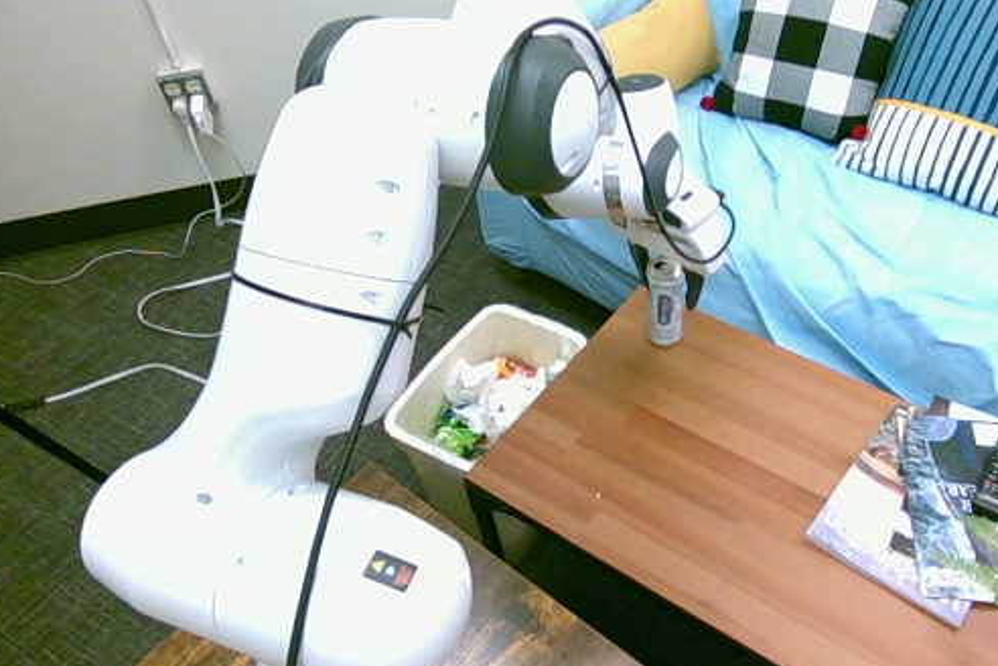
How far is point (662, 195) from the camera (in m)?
0.905
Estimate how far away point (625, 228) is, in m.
1.135
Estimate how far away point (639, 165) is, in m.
0.888
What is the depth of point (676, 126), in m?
0.969
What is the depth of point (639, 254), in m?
1.166
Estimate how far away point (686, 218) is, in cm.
99.4
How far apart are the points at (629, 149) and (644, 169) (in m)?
0.030
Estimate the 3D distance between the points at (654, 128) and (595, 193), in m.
0.100
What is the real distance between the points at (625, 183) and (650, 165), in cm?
3.3
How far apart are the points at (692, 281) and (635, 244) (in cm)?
10.8
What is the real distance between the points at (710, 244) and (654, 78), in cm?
21.7
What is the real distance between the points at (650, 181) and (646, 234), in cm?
21.8
